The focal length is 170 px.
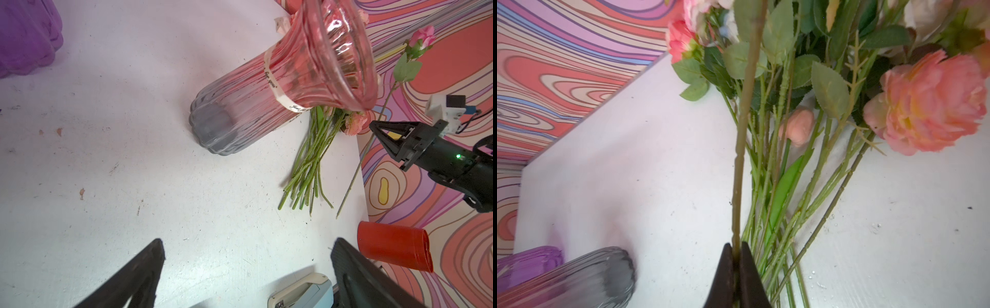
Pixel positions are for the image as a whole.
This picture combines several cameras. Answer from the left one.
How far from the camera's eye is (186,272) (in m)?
0.229

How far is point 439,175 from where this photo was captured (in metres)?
0.299

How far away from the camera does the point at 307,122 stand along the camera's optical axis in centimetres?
47.9

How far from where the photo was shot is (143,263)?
79mm

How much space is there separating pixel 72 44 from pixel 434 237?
0.931 m

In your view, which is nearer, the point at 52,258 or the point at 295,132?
the point at 52,258

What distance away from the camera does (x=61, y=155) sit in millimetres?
175

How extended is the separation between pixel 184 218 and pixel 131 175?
85 mm

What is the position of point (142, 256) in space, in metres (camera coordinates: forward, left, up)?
(0.080, 0.049, -0.046)

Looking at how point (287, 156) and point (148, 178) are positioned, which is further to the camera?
point (287, 156)

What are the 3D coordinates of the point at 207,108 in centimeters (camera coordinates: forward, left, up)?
(21.5, 5.0, 5.0)

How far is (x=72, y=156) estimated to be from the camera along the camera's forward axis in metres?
0.180

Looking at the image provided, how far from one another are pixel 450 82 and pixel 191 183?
818 mm

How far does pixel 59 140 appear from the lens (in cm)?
17.6

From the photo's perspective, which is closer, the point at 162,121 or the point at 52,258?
the point at 52,258

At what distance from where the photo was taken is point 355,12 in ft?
0.488

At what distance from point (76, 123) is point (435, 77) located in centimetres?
91.9
